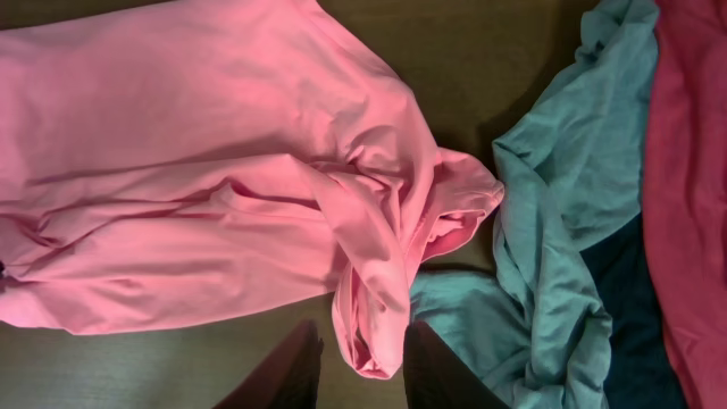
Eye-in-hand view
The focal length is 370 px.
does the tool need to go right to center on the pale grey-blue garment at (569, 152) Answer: Yes.
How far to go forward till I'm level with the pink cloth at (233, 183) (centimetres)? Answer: 25 cm more.
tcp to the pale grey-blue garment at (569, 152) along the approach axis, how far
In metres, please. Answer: 0.23 m in the pointing direction.
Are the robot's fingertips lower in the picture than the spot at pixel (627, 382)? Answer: No.
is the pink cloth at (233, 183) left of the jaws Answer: Yes.
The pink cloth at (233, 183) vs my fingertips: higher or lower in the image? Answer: The pink cloth at (233, 183) is higher in the image.
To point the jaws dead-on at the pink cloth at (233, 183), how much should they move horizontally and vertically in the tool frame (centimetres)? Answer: Go 12 cm left and 6 cm down.
